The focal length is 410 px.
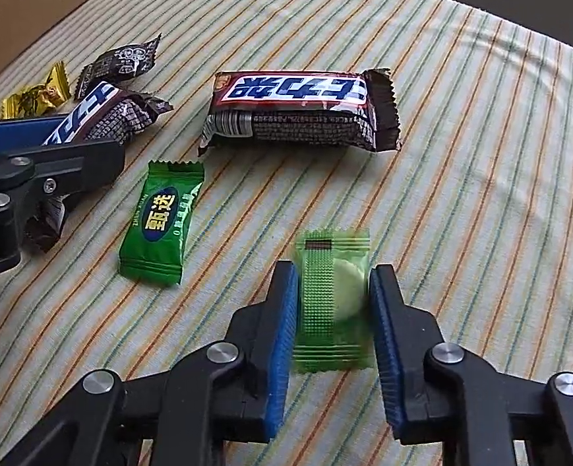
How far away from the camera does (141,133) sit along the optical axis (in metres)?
0.167

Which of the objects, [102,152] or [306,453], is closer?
[306,453]

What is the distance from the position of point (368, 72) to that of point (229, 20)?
0.096 metres

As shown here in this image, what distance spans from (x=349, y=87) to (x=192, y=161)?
6.8cm

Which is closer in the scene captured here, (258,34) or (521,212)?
(521,212)

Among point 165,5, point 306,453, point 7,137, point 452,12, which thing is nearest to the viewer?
point 306,453

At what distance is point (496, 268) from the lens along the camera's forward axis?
0.126 meters

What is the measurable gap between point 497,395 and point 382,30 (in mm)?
181

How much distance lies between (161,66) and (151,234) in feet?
0.323

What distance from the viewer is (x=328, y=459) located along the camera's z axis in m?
0.104

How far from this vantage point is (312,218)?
0.464 feet

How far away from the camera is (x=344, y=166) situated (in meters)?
0.150

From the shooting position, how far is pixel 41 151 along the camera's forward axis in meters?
0.116

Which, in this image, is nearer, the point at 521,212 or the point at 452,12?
the point at 521,212

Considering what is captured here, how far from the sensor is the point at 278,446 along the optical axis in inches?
4.21

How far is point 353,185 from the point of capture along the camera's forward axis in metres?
0.146

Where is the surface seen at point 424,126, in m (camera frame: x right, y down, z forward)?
(0.056, -0.043, 0.156)

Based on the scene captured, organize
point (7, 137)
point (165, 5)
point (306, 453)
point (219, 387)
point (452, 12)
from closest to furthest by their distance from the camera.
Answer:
1. point (219, 387)
2. point (306, 453)
3. point (7, 137)
4. point (452, 12)
5. point (165, 5)

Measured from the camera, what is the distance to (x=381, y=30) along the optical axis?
0.186 metres

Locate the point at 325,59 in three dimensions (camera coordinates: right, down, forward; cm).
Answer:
(1.7, -8.1, 17.8)

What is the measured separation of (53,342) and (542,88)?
23.7 centimetres

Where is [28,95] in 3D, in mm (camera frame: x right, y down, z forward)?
(-140, -66, 175)
